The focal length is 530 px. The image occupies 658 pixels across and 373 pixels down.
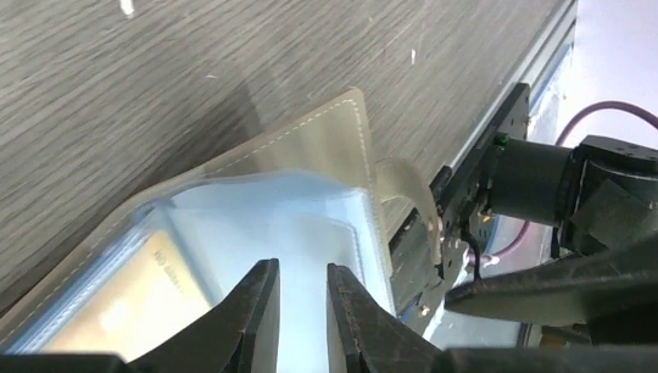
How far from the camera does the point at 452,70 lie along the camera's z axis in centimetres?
35.3

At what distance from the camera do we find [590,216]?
1.212 ft

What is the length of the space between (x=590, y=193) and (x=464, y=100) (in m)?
0.108

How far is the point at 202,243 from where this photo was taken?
167 mm

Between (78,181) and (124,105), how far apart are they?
0.082 ft

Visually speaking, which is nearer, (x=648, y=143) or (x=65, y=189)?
(x=65, y=189)

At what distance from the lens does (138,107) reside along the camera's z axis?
15.3 cm

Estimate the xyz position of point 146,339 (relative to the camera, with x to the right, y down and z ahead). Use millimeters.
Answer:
(-58, 49, 164)

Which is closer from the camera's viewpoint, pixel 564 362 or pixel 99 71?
pixel 564 362

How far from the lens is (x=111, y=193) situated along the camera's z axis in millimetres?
151

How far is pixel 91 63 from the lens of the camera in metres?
0.138

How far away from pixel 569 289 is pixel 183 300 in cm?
11.9

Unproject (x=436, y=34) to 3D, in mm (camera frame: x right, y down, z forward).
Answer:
(64, -90, 319)

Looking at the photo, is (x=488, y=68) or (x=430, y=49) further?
(x=488, y=68)

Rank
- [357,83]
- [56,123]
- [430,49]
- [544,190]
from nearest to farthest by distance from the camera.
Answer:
[56,123] < [357,83] < [430,49] < [544,190]

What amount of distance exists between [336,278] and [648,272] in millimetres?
88

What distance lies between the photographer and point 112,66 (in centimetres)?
14.4

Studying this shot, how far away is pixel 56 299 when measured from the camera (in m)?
0.139

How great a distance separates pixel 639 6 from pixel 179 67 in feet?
1.975

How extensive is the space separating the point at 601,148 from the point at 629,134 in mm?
363

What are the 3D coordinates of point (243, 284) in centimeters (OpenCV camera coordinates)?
(-2.0, 2.3, 12.0)

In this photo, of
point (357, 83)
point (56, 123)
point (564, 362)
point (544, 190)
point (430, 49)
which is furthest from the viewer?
point (544, 190)

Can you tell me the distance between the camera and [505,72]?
45.2cm
